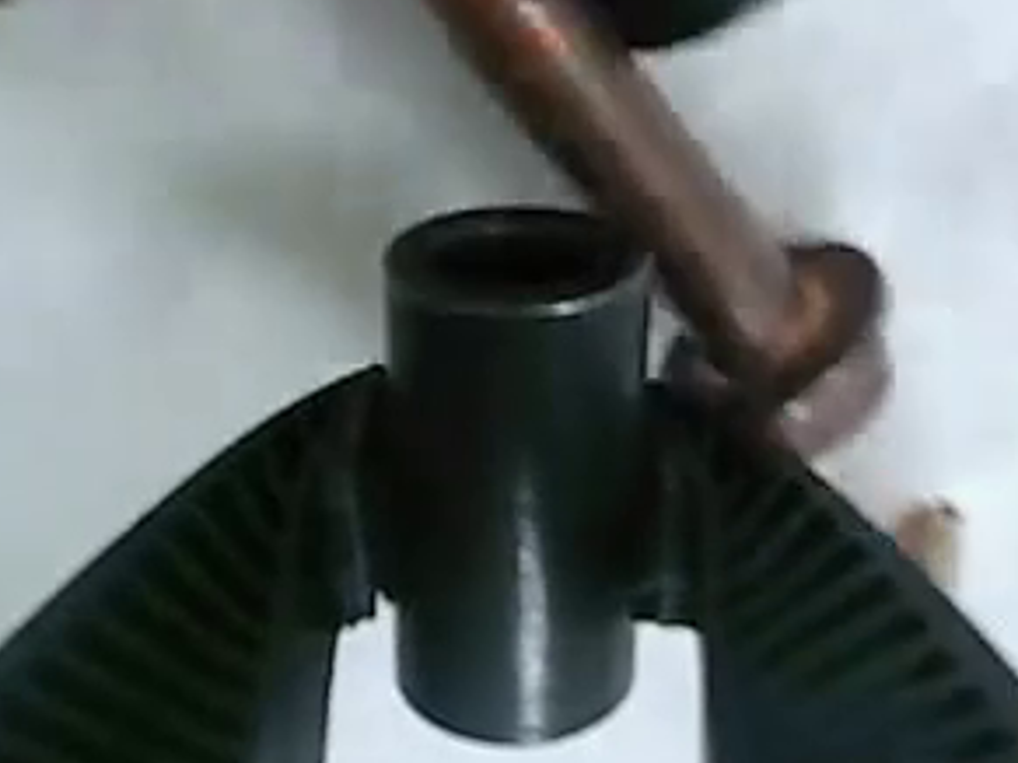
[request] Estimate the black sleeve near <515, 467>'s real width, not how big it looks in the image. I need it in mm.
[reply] 22 mm
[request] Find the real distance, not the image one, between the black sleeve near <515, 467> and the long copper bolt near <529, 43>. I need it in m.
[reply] 0.031 m
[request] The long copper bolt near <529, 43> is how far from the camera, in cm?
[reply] 11.3 cm
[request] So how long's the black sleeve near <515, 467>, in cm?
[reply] 4.1 cm
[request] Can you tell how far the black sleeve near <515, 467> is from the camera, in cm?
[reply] 11.5 cm
